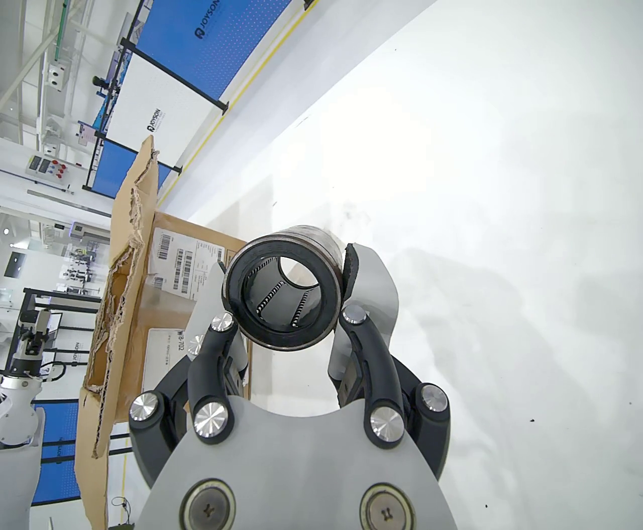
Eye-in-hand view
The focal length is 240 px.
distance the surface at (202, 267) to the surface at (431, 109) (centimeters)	35.1
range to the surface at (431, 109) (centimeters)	24.4
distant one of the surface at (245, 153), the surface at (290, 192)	surface at (245, 153)
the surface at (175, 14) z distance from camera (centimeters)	204.1
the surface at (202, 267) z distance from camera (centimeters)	35.1
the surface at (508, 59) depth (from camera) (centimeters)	19.9
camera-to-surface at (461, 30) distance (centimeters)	23.7
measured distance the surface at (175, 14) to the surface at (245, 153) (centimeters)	144.0
